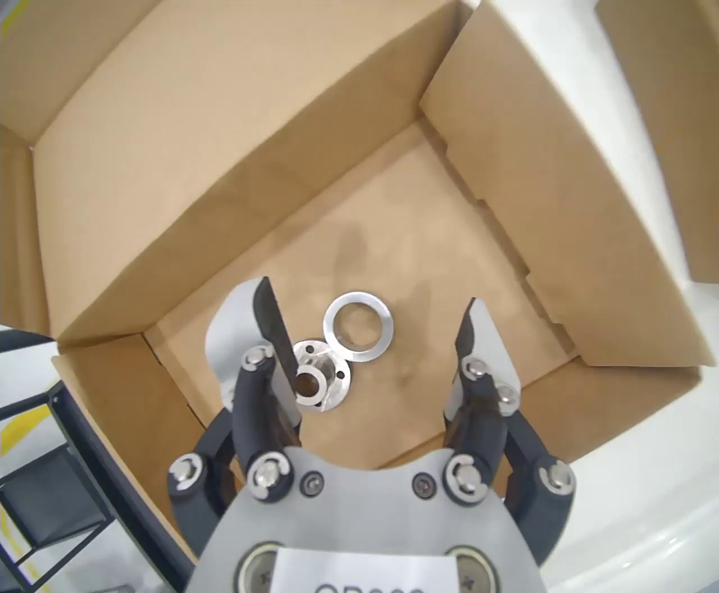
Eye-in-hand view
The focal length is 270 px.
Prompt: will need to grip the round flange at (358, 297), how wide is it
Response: 2.1in.

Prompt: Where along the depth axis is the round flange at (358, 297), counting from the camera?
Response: 7.6in.

